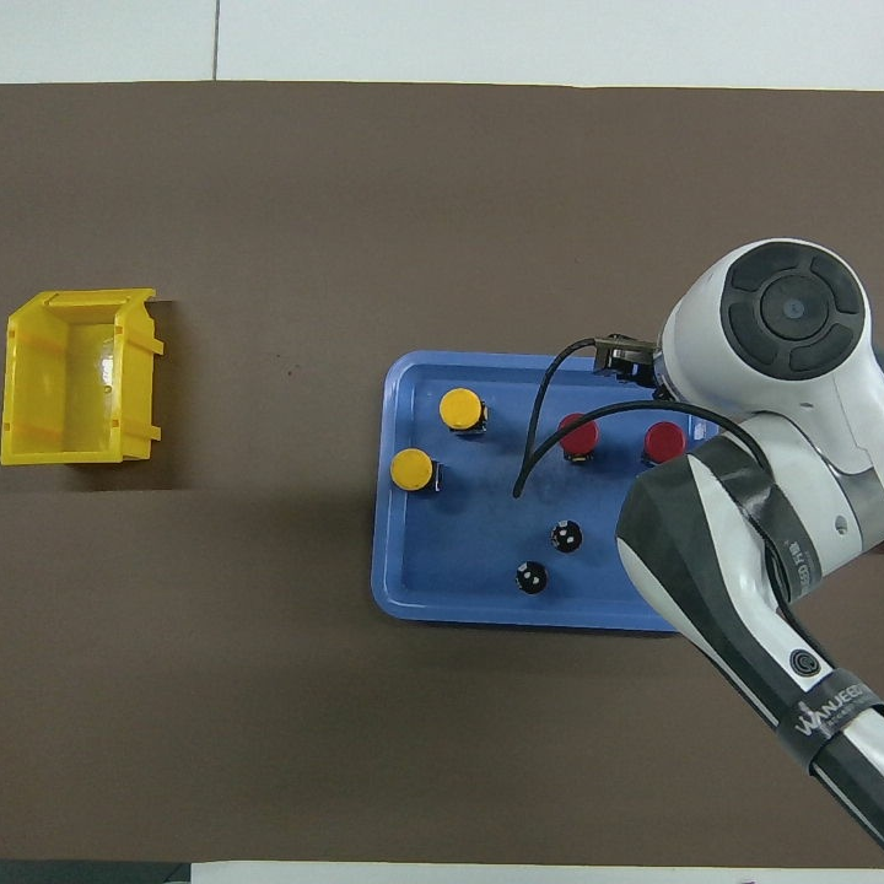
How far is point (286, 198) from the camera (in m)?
0.888
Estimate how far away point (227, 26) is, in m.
0.909
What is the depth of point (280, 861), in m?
0.811
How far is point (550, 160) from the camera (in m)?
0.890
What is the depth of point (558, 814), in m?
0.816
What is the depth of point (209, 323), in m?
0.873
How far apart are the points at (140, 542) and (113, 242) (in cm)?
31.5
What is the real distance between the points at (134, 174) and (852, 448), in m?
0.809
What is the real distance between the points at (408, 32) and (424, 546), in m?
0.554
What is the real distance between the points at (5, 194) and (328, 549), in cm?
51.1
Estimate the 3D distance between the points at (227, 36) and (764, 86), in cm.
58.1
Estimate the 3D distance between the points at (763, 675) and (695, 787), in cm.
47.3
